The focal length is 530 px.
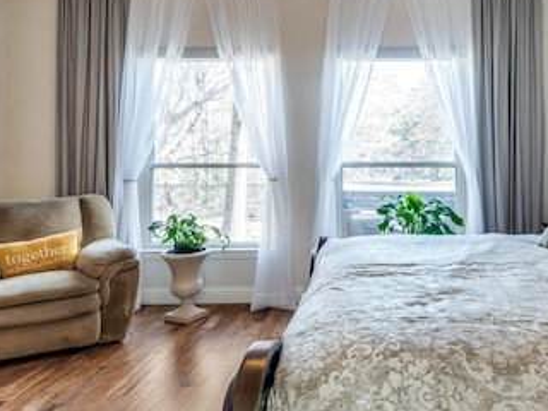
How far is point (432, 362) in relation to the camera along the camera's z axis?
124 centimetres

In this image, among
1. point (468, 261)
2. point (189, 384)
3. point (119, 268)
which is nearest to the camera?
point (468, 261)

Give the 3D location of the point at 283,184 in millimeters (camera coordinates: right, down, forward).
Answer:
(93, -174, 4168)

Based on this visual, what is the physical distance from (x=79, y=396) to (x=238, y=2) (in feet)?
9.30

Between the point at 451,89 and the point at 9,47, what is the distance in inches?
137

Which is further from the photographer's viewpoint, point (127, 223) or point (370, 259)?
point (127, 223)

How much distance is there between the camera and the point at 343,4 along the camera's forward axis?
3973mm

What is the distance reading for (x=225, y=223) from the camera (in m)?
4.47

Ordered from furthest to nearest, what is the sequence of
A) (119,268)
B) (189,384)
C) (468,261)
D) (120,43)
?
(120,43) → (119,268) → (189,384) → (468,261)

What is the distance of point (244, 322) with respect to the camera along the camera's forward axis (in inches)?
157

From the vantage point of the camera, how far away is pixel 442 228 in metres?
3.77

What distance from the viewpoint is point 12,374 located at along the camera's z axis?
330cm

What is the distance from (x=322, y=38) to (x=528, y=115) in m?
1.71

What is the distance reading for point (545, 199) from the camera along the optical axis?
3880 millimetres

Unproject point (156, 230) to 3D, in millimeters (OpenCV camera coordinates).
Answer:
(-869, 172, 4393)

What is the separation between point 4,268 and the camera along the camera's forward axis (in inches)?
143

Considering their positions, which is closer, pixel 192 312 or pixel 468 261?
pixel 468 261

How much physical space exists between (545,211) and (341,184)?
162 cm

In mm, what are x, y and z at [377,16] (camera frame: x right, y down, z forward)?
(800, -1465, 3915)

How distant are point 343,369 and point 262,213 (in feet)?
10.3

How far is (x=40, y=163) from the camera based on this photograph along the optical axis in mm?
4570

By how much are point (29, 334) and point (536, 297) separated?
9.40ft

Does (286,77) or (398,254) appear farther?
(286,77)
